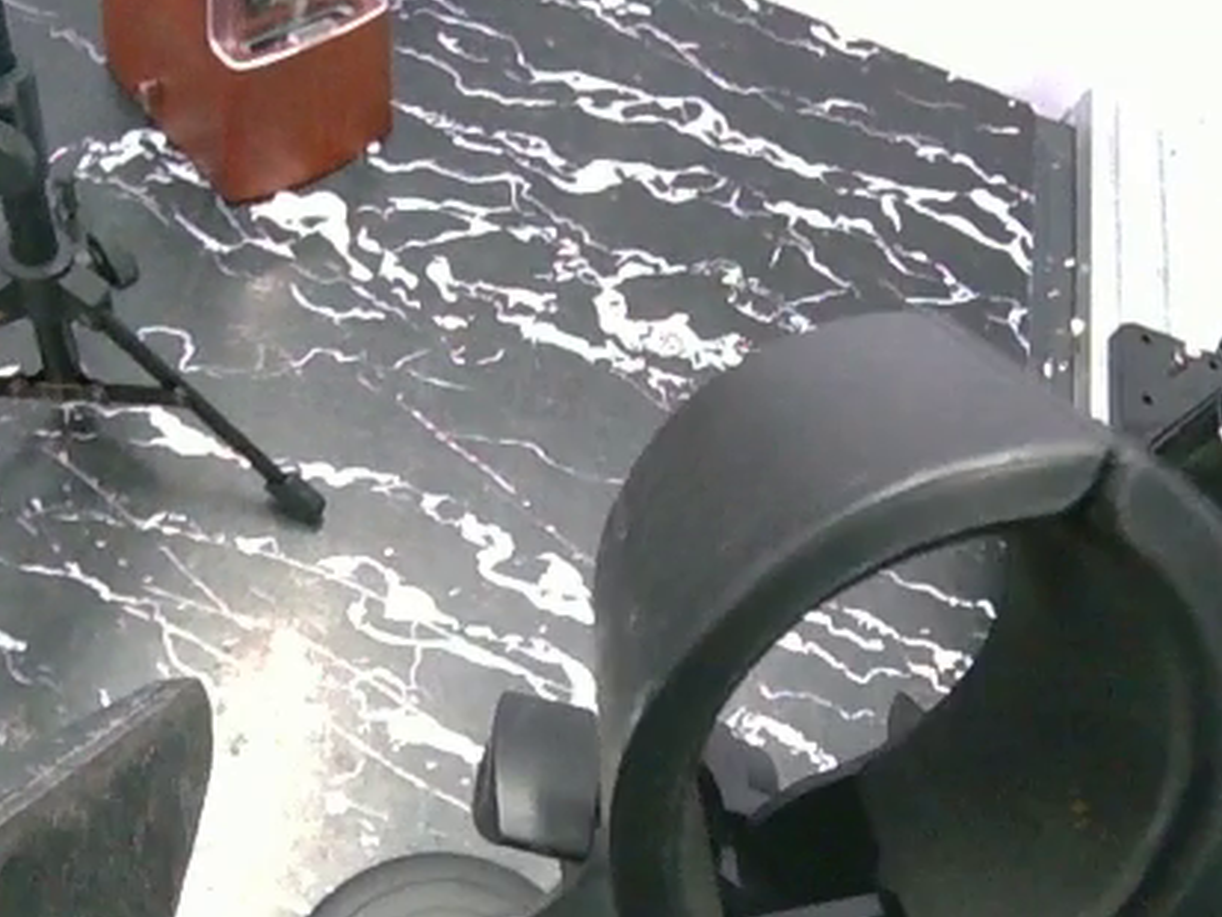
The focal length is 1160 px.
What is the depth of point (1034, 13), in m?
0.654
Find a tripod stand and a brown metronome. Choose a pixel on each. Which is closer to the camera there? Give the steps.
Tripod stand: at (54, 279), depth ≈ 36.3 cm
Brown metronome: at (244, 1), depth ≈ 44.0 cm
Compare the depths: 36.3 < 44.0
Answer: tripod stand
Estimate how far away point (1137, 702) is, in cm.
7.6
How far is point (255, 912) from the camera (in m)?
0.378
